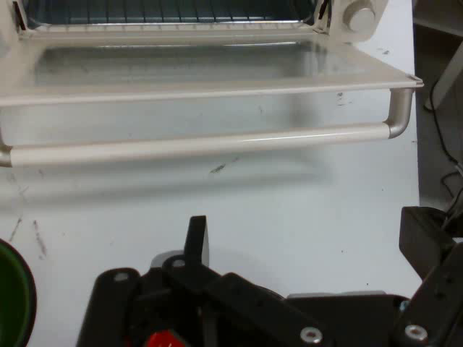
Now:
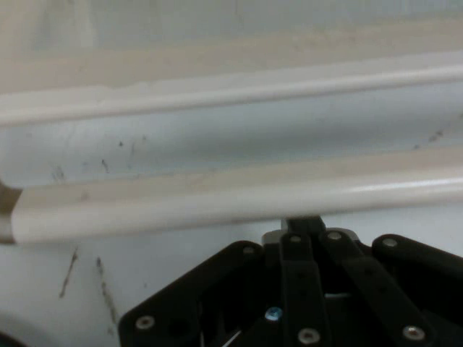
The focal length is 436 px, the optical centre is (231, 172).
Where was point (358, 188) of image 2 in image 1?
[166, 145]
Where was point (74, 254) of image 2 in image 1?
[18, 221]
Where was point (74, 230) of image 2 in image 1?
[42, 160]
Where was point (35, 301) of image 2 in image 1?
out of view
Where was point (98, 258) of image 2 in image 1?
[33, 223]
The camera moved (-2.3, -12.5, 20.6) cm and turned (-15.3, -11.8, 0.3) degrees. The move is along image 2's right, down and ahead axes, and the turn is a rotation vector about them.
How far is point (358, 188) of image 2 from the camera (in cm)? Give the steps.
In image 1: (166, 145)
Lens distortion: small
Without the rotation = (166, 145) rotated by (15.3, 11.8, -0.3) degrees = (255, 24)
Parallax in y = 24 - 188 = -164 px
Pixels from centre = 24 - 172 = -148 px
Depth = (focal length * move down - pixels from centre * move ahead) / parallax = (436 * (-12.5) - (-148) * 20.6) / (-164) = (-5450 - (-3048.8)) / (-164) = -2401.2 / (-164) = 14.6 cm
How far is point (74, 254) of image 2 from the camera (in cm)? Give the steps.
In image 1: (18, 221)
Lens distortion: small
Without the rotation = (18, 221) rotated by (15.3, 11.8, -0.3) degrees = (120, 105)
Parallax in y = 105 - 254 = -149 px
Pixels from centre = 105 - 172 = -67 px
Depth = (focal length * move down - pixels from centre * move ahead) / parallax = (436 * (-12.5) - (-67) * 20.6) / (-149) = (-5450 - (-1380.2)) / (-149) = -4069.8 / (-149) = 27.3 cm
